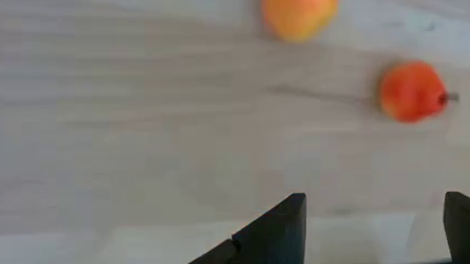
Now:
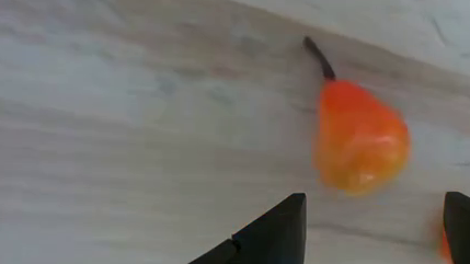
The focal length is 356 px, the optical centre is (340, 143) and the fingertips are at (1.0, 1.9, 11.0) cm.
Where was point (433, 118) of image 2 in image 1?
out of view
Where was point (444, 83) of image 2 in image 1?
out of view
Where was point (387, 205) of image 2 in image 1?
[329, 64]
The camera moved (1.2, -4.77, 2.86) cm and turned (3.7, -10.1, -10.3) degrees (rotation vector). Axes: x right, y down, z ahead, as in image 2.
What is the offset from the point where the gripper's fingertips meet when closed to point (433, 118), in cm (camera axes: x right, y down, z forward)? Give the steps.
Match in image 1: out of view, so can't triangulate
Estimated depth ~ 13.0 cm
Right of the camera = (x - centre x) * depth / focal length = (433 - 340) * 13.0 / 356 = 3.4 cm
Down from the camera = (y - centre y) * depth / focal length = (118 - 143) * 13.0 / 356 = -0.9 cm
Offset = (right, down, depth) - fingertips = (3.4, -0.9, 13.0) - (1.0, 1.9, 11.0) = (2.4, -2.8, 2.0) cm
Between the fingers? no
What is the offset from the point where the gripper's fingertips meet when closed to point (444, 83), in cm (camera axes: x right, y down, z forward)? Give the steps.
Match in image 1: out of view, so can't triangulate
Estimated depth ~ 12.5 cm
Right of the camera = (x - centre x) * depth / focal length = (444 - 340) * 12.5 / 356 = 3.7 cm
Down from the camera = (y - centre y) * depth / focal length = (83 - 143) * 12.5 / 356 = -2.1 cm
Offset = (right, down, depth) - fingertips = (3.7, -2.1, 12.5) - (1.0, 1.9, 11.0) = (2.7, -4.0, 1.5) cm
Between the fingers? no
